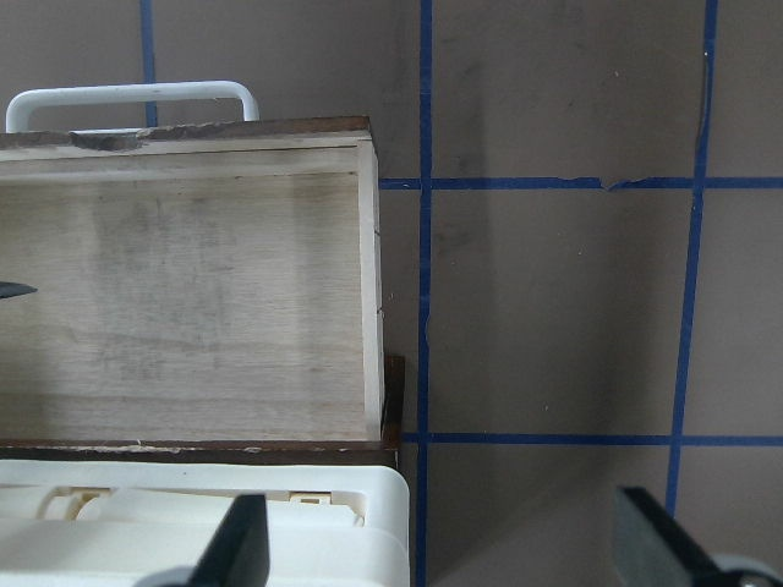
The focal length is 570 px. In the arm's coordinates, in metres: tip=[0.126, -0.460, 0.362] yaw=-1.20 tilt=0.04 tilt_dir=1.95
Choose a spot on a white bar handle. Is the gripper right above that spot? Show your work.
White bar handle: at (26, 103)
Going straight down, the gripper lands at: (424, 317)
Offset right in the picture ~ -0.258 m
Offset up in the picture ~ 0.166 m
Picture right, in the arm's axes = (cos(yaw), sin(yaw)) = (cos(-1.20), sin(-1.20)) = (0.362, -0.932)
Picture up, in the arm's axes = (-sin(yaw), cos(yaw)) = (0.932, 0.362)
Move = offset right * picture right + offset up * picture up = -0.258 * (0.362, -0.932) + 0.166 * (0.932, 0.362) = (0.061, 0.301) m
New position = tip + move = (0.126, -0.460) + (0.061, 0.301) = (0.187, -0.159) m
Length of the move = sqrt(0.061**2 + 0.301**2) = 0.307 m
Lined up (within 0.02 m)? 0.307 >= 0.02, so no
